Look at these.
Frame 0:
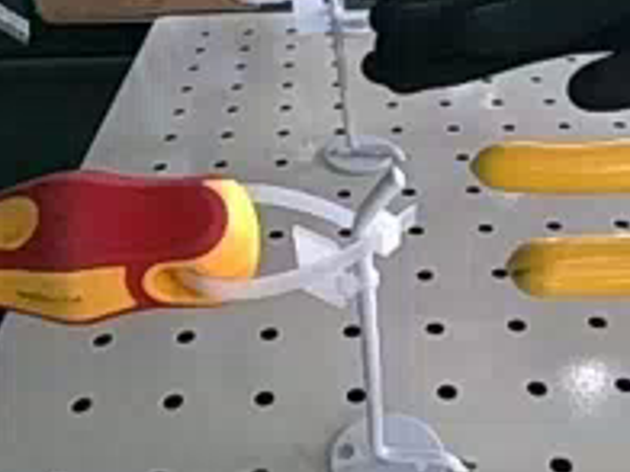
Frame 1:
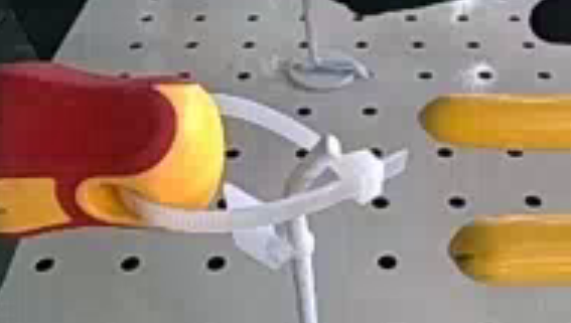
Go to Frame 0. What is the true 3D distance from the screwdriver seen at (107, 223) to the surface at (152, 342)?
12 cm.
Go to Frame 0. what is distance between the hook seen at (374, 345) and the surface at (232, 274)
4 cm.
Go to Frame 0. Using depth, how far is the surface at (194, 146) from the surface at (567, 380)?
22 cm.
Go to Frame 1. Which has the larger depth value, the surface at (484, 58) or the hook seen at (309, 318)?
The surface at (484, 58).
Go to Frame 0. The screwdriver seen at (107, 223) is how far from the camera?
13 cm.
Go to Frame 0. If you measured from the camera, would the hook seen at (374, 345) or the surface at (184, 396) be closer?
The hook seen at (374, 345).
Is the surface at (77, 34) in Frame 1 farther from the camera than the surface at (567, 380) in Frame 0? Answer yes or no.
Yes.
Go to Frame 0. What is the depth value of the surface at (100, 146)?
36 cm.
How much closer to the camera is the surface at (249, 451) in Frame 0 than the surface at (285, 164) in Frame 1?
6 cm.
